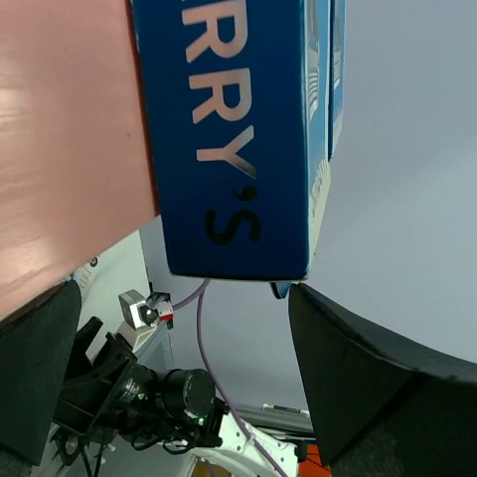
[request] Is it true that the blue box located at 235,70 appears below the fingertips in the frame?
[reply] no
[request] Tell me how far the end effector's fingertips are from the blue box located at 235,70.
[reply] around 9.0 centimeters
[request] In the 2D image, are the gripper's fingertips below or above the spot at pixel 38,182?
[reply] below
